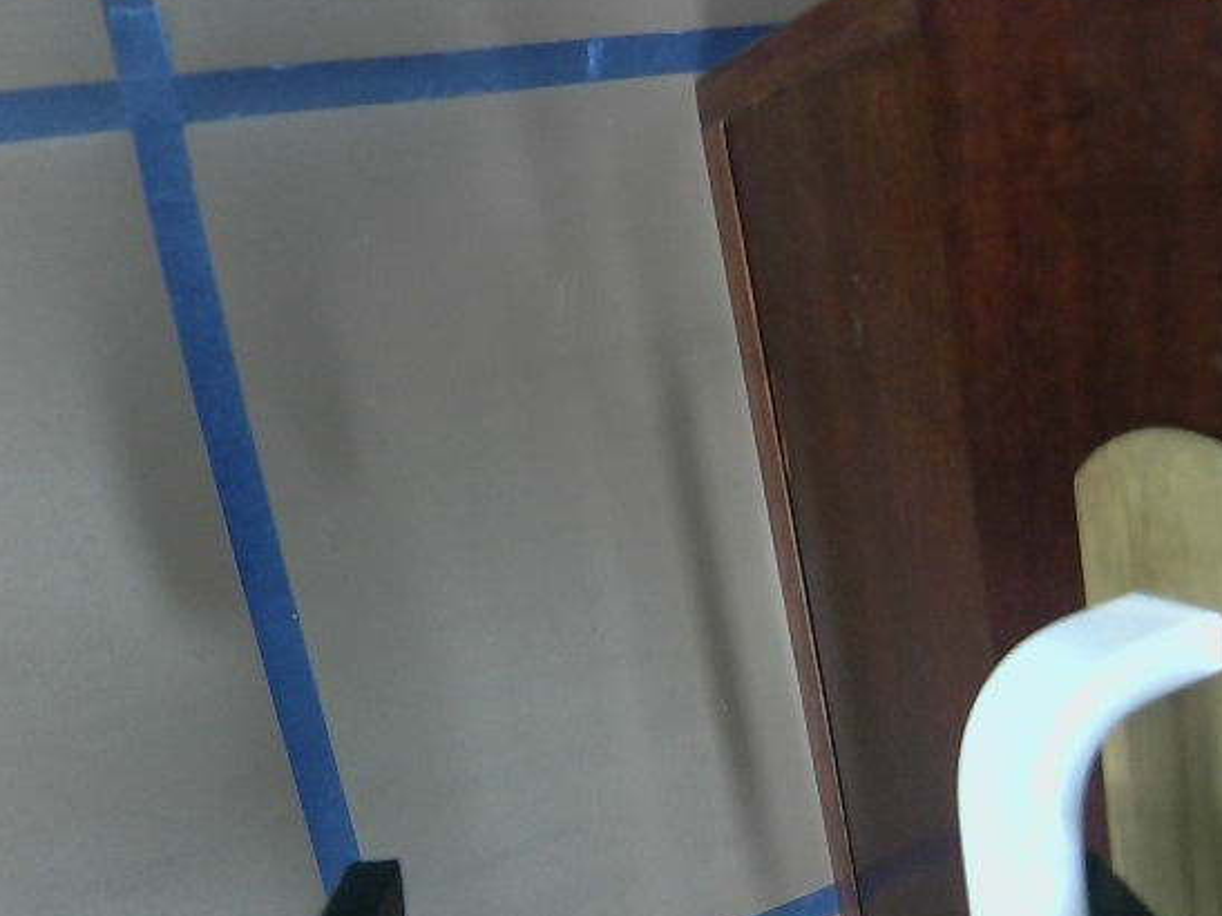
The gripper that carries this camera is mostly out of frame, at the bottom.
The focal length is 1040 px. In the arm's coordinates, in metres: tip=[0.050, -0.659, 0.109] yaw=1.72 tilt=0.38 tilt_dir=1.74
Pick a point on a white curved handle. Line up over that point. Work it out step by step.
White curved handle: pixel (1084, 671)
Going straight down, the gripper lands at: (523, 693)
Gap right in the picture ≈ 0.037 m
Gap up in the picture ≈ 0.037 m
Picture right, in the arm's axes = (cos(yaw), sin(yaw)) = (cos(1.72), sin(1.72)) = (-0.149, 0.989)
Picture up, in the arm's axes = (-sin(yaw), cos(yaw)) = (-0.989, -0.149)
Move = gap right * picture right + gap up * picture up = 0.037 * (-0.149, 0.989) + 0.037 * (-0.989, -0.149) = (-0.042, 0.031) m
Target = tip + move = (0.050, -0.659) + (-0.042, 0.031) = (0.008, -0.628) m
Distance to move = sqrt((-0.042)^2 + 0.031^2) = 0.052 m
Lined up to begin with (within 0.02 m)? 0.052 >= 0.02, so no
